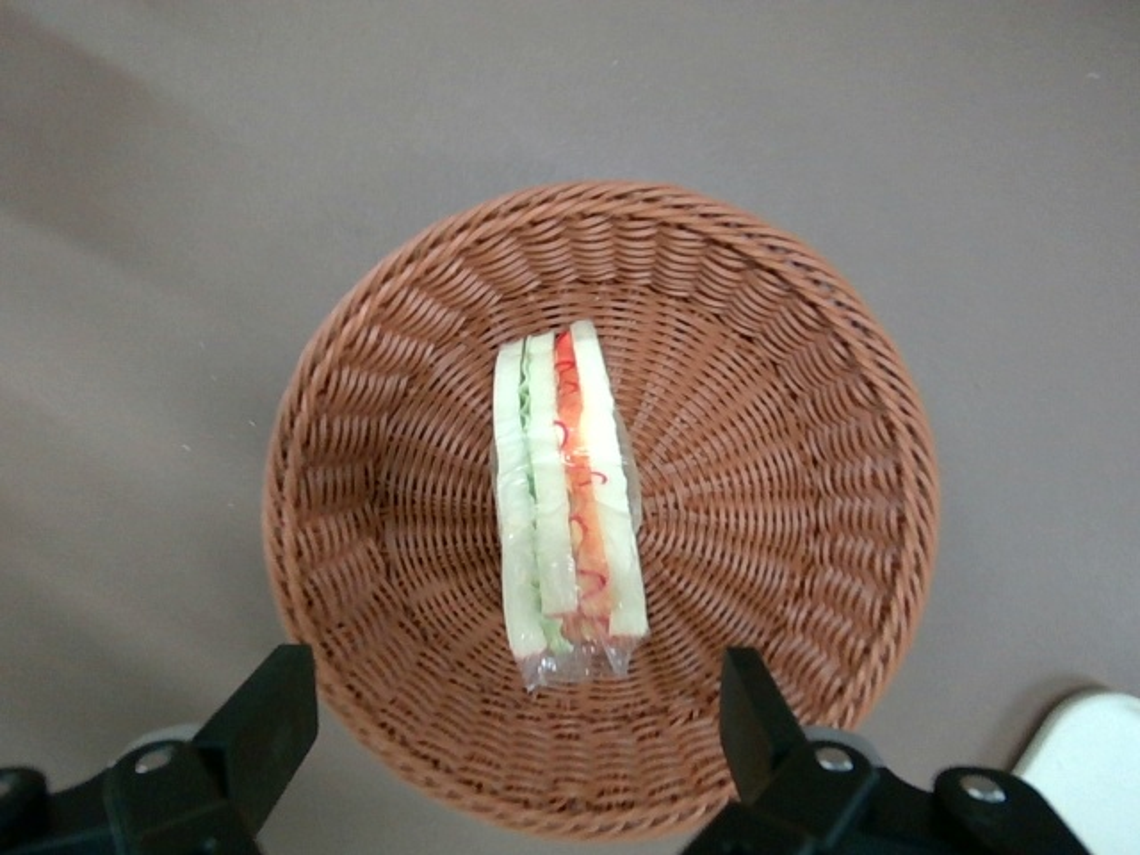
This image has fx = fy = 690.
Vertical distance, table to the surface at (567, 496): 94 mm.
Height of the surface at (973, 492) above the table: 0 mm.
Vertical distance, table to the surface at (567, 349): 47 mm.
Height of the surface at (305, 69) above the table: 0 mm.
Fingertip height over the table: 190 mm.
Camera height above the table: 348 mm.
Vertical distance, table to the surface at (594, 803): 47 mm.
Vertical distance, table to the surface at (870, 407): 48 mm.
